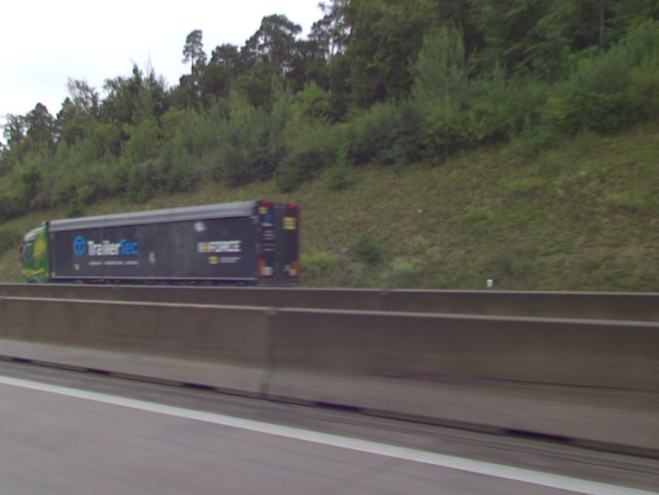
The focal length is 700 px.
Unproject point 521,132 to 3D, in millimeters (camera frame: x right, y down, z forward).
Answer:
(9683, -5766, 38483)

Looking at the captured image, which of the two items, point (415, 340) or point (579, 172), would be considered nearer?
point (415, 340)

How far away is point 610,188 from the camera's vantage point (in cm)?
3289

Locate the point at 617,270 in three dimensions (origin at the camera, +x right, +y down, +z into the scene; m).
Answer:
(10.64, 0.85, 28.53)

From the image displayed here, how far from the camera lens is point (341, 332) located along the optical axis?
7.63 metres

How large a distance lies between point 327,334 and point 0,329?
667cm

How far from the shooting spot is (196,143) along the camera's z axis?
69.5 m

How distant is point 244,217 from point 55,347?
52.6 ft

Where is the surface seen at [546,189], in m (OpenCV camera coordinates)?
(9.86, -2.60, 34.78)

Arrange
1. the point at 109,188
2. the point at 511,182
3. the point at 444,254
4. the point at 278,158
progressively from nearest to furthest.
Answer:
1. the point at 444,254
2. the point at 511,182
3. the point at 278,158
4. the point at 109,188

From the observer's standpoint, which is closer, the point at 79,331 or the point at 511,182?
the point at 79,331

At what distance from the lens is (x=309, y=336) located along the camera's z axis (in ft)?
25.6

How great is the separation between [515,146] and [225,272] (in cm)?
1882

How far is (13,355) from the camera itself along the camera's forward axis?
425 inches

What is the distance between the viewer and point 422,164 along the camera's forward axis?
41830 millimetres

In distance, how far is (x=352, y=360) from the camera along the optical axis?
7516mm

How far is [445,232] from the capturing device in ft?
114

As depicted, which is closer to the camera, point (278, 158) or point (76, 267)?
point (76, 267)

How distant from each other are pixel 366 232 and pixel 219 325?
29.0 m

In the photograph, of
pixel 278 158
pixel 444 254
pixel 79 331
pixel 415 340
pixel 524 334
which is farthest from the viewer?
pixel 278 158

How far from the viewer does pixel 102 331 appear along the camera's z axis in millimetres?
9779

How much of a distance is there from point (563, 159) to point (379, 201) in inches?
371

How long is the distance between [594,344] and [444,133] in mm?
35580
